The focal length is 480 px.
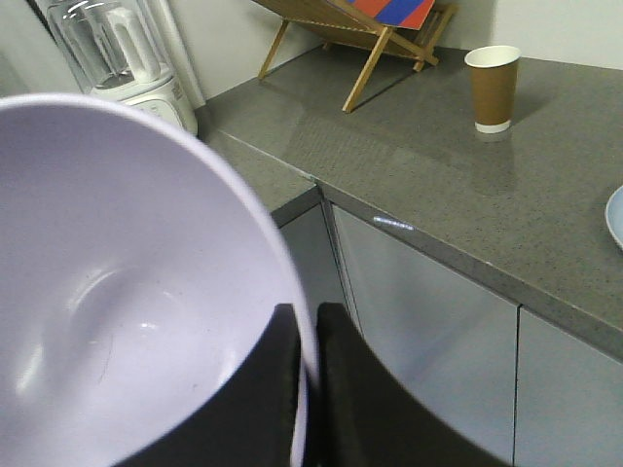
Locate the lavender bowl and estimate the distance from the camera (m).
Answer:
(128, 293), 0.163 m

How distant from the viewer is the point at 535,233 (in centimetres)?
64.3

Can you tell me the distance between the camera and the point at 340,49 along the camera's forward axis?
1.46 metres

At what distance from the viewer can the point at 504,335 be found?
68.5 cm

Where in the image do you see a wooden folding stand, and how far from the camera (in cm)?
(360, 29), 108.0 cm

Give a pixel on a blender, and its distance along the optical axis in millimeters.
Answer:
(118, 53), 1108 millimeters

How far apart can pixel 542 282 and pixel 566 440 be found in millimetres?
288

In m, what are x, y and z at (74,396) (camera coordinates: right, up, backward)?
(-0.075, -0.057, -0.155)

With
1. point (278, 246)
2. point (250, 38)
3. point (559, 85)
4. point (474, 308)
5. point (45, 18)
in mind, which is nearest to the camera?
point (278, 246)

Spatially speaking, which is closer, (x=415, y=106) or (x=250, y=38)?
(x=415, y=106)

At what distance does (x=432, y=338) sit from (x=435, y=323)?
49 mm

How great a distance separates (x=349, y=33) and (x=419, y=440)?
1192 millimetres

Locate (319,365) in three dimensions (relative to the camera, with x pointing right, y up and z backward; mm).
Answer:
(1, -30, -100)

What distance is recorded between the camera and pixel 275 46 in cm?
142.5

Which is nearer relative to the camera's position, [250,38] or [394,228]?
[394,228]

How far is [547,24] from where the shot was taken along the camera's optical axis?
1.03 metres

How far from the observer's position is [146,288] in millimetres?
163

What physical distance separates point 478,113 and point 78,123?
2.730 feet

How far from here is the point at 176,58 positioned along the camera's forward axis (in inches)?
50.60

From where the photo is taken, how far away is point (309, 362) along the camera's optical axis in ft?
0.33
